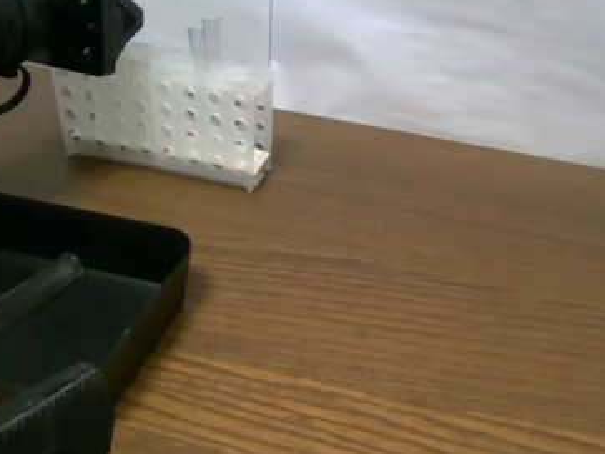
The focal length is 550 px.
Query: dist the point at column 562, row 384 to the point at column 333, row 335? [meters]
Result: The distance from the point at column 562, row 384 to the point at column 333, row 335 is 0.148 m.
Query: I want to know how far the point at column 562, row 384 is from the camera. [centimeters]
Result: In this image, the depth of the point at column 562, row 384 is roughly 32.2 cm.
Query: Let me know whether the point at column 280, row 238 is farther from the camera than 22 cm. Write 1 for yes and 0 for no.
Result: 1
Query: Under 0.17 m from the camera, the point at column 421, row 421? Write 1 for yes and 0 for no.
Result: 0
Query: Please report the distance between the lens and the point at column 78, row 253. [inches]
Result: Along the camera's viewing axis, the point at column 78, row 253 is 15.2 in out.
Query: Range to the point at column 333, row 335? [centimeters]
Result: The depth of the point at column 333, row 335 is 35.2 cm.
